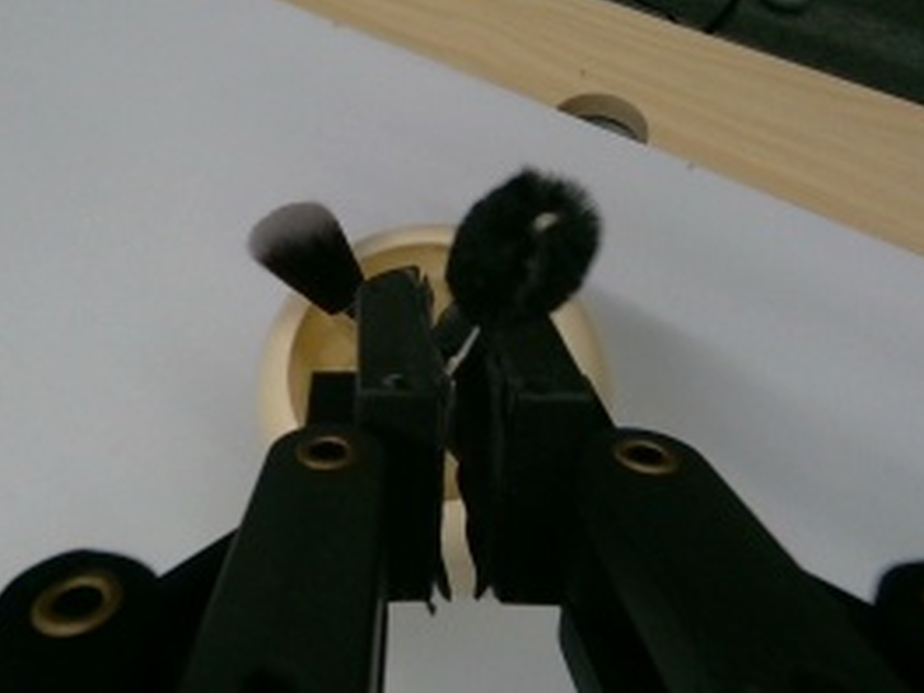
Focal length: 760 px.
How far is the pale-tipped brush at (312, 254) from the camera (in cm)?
20.6
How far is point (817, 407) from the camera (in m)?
0.28
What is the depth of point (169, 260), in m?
0.35
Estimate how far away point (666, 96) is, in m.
0.38
